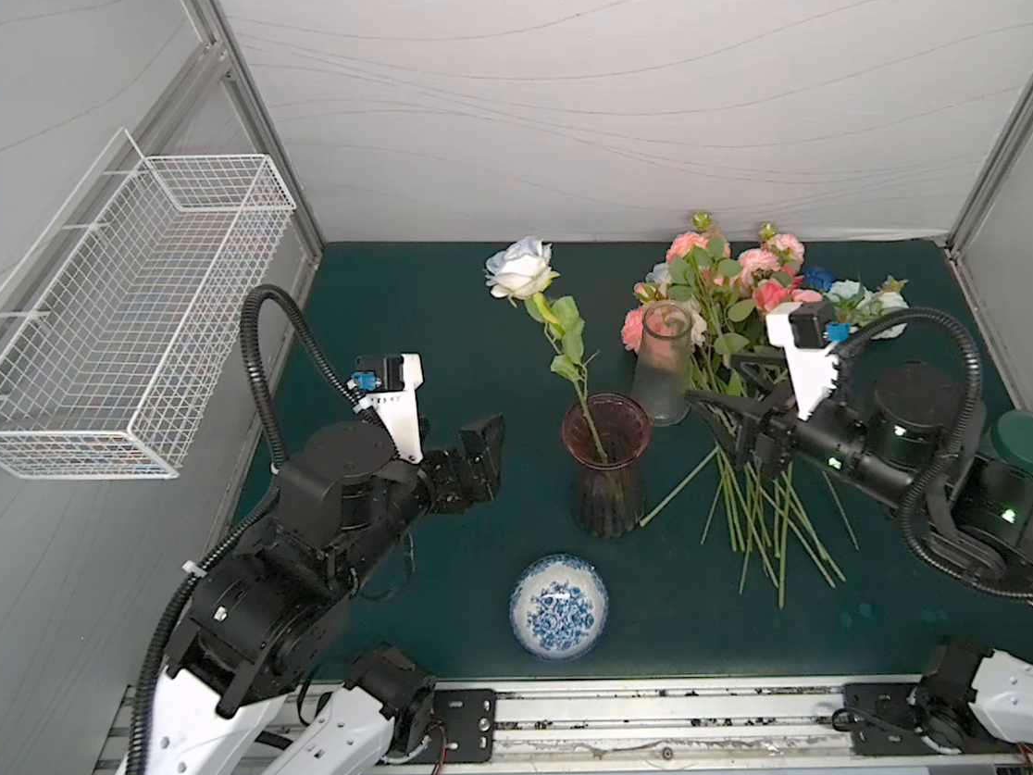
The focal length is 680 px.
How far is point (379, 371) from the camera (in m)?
0.546
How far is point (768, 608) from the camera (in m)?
0.837
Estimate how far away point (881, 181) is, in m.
1.183
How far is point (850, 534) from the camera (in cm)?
89.5
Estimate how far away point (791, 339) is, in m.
0.547
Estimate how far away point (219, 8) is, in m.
0.928
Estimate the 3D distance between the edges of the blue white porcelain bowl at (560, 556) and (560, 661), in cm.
11.5
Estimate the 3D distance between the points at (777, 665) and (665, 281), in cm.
57.8
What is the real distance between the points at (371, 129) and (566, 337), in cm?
59.3
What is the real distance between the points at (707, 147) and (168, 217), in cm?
77.3
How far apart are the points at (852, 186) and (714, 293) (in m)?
0.349
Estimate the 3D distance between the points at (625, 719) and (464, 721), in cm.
17.9
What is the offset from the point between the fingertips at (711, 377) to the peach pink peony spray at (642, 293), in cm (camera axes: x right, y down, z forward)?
-4.6, -8.8, 43.4
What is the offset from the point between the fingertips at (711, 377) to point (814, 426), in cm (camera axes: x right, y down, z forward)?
7.3, 3.2, -8.3
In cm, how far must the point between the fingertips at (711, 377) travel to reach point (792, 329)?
12.1
